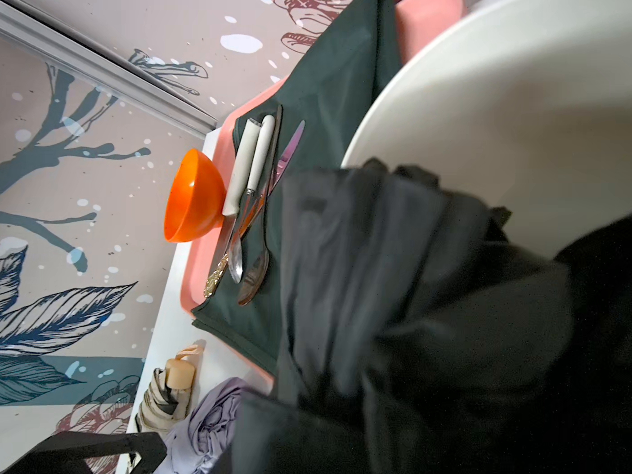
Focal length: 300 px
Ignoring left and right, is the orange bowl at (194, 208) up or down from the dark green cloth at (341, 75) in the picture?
Down

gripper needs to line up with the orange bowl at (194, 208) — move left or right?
Left

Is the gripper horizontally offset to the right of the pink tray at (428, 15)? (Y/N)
N

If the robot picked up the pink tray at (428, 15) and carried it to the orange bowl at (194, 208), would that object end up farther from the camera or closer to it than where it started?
Farther

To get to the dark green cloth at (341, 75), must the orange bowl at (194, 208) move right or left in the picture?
Right

